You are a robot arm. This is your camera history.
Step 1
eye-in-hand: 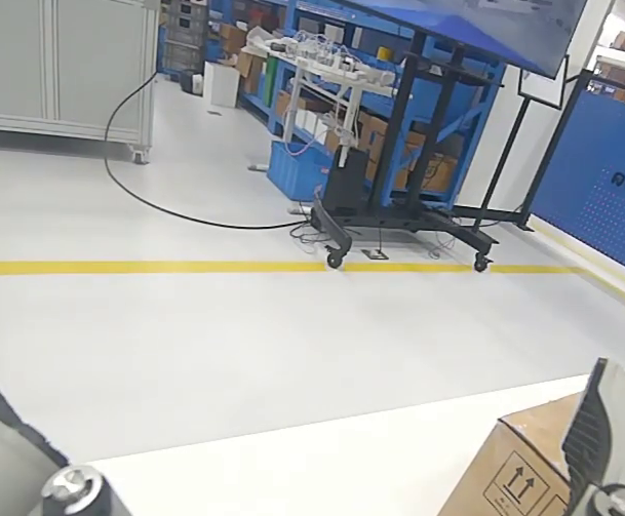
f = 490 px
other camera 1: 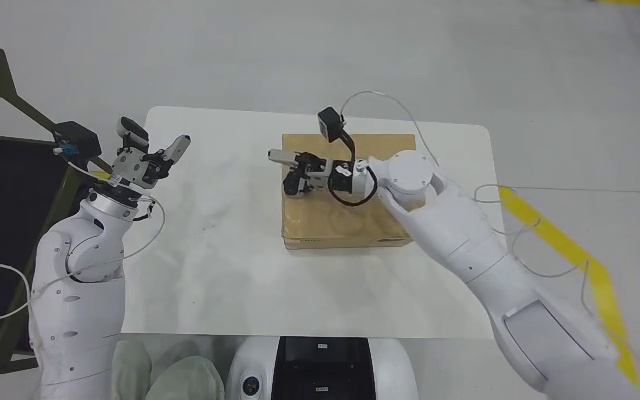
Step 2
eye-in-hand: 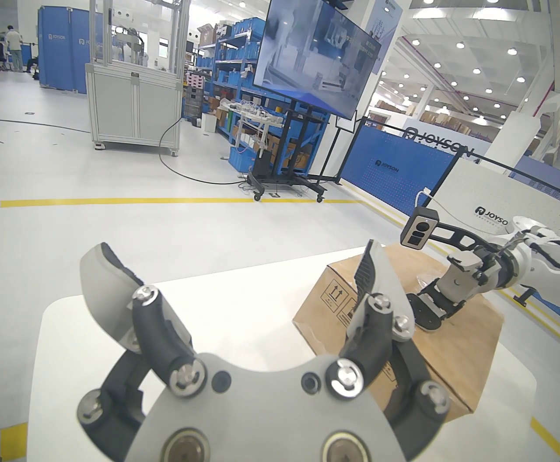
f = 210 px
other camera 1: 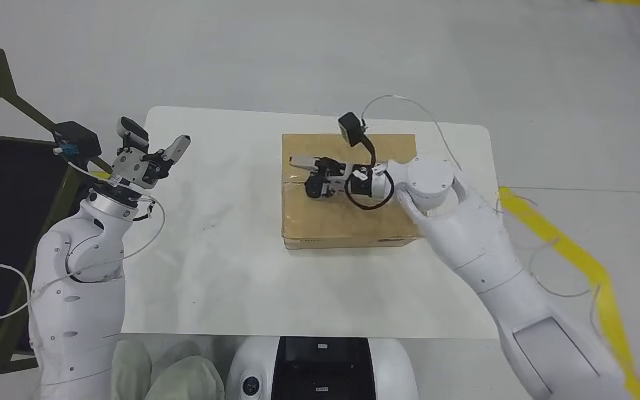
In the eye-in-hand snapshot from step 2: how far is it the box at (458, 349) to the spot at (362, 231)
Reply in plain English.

Estimated: 2.32 m.

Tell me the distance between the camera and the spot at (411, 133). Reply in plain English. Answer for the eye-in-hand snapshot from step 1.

It's 2.97 m away.

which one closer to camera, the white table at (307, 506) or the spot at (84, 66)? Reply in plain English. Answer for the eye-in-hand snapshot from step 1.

The white table at (307, 506).

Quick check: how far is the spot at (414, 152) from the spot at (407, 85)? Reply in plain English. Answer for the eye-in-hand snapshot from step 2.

Looks like 3.32 m.

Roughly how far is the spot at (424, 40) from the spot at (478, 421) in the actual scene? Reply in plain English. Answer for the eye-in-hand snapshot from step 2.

It's about 6.34 m.

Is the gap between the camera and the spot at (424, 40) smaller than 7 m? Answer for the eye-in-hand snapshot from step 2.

yes

